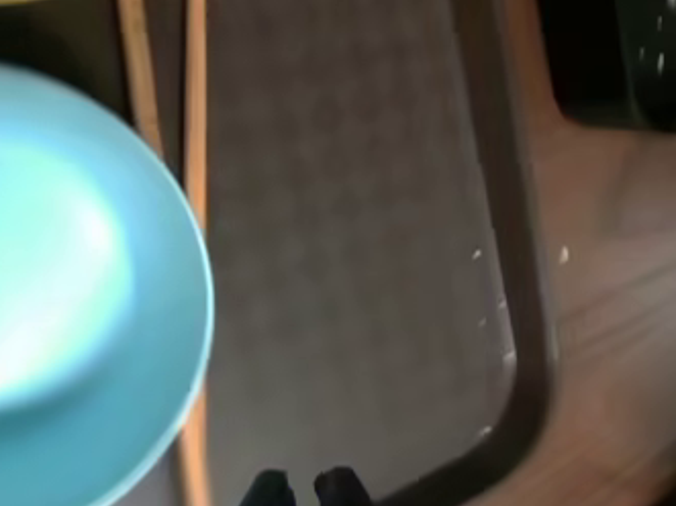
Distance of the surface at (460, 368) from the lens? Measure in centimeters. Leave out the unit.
28.6
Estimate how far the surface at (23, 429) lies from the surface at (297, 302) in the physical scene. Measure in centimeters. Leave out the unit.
10.2
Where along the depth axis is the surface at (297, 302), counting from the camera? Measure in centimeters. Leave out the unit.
24.5
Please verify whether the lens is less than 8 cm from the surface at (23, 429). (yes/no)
no
